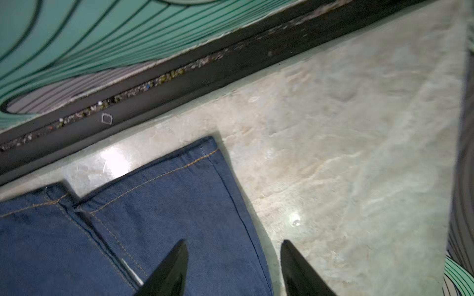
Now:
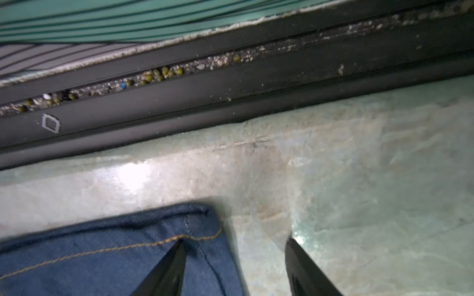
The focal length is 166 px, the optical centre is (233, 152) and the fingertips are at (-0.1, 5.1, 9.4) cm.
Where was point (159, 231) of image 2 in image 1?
[187, 157]
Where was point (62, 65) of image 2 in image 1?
[112, 80]
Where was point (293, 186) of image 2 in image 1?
[253, 112]
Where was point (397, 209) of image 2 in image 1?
[304, 114]
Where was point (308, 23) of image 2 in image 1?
[247, 32]
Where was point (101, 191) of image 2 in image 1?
[160, 137]
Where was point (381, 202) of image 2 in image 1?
[295, 112]
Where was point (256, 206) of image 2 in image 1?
[238, 127]
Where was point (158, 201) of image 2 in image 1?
[190, 136]
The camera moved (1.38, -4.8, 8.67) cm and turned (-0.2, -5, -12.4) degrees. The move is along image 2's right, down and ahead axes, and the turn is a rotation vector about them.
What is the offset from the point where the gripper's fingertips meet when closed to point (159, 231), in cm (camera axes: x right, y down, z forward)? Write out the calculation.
Same point in image 1: (187, 157)
Lens distortion: small
Corrected for the turn = (187, 157) rotated by (0.2, 5, 12.4) degrees = (202, 148)
Disparity in y = 148 - 231 = -83 px
Pixels from centre = 148 - 152 = -4 px
Depth = (focal length · move down - pixels from centre · move ahead) / disparity = (166 · (-4.8) - (-4) · 8.67) / (-83) = (-796.8 - (-34.68)) / (-83) = -762.12 / (-83) = 9.2 cm
Right of the camera ≈ -4.1 cm
Down from the camera ≈ 4.1 cm
Offset = (right, down, depth) - fingertips = (-4.1, 4.1, 9.2) - (-0.1, 5.1, 9.4) = (-4.0, -1.0, -0.2) cm
Is that point where the fingertips would close? maybe
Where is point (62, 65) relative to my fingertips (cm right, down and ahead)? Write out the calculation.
Same point in image 1: (112, 80)
Lens distortion: small
Corrected for the turn = (112, 80) rotated by (0.2, 5, 12.4) degrees = (150, 62)
Disparity in x = 150 - 62 = 88 px
Pixels from centre = 150 - 233 = -83 px
Depth = (focal length · move right - pixels from centre · move ahead) / disparity = (166 · 1.38 - (-83) · 8.67) / 88 = (229.08 - (-719.61)) / 88 = 948.69 / 88 = 10.8 cm
Right of the camera ≈ -11.1 cm
Down from the camera ≈ -5.3 cm
Offset = (right, down, depth) - fingertips = (-11.1, -5.3, 10.8) - (-0.1, 5.1, 9.4) = (-11.0, -10.4, 1.4) cm
Is that point where the fingertips would close? no
